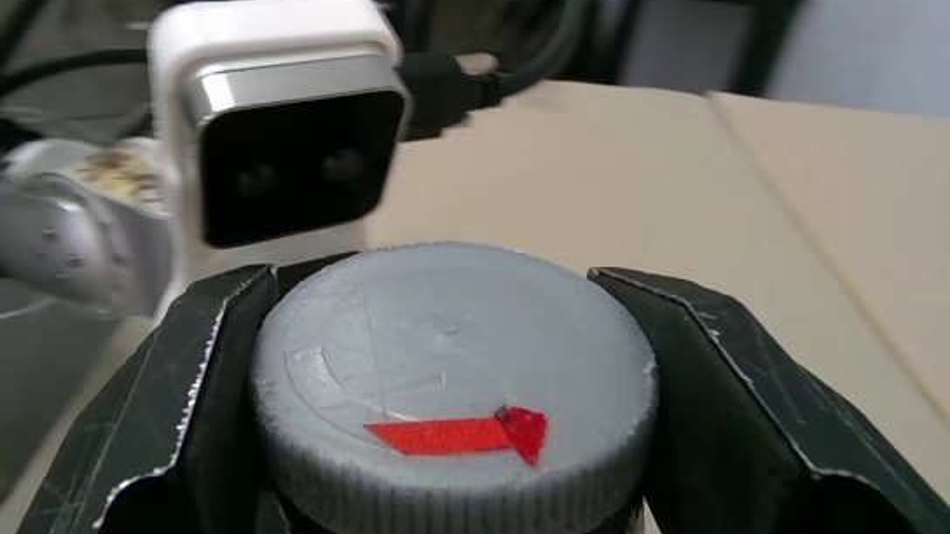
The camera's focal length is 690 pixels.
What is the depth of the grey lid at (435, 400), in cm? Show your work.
Actual size ≈ 4.2 cm
Opposite edges: (255, 400), (655, 400)
Size in the image = 655 − 255 = 400 px
Distance from the camera = focal length × actual size ÷ size in the image = 690 × 4.2 ÷ 400 = 7.2 cm
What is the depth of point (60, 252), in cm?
22.6
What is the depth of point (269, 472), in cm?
7.2
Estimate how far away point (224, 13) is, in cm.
13.1
